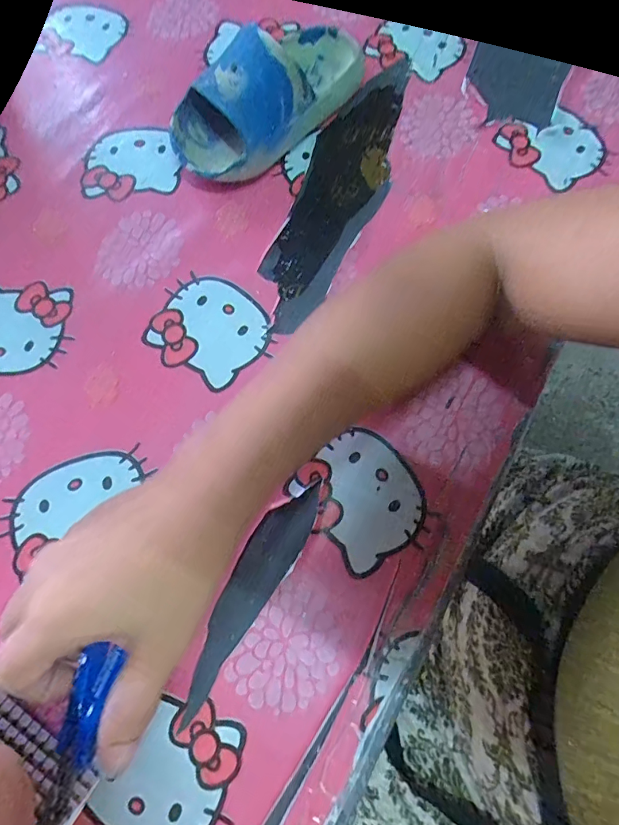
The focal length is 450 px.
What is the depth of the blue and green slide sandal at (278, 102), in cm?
34.5
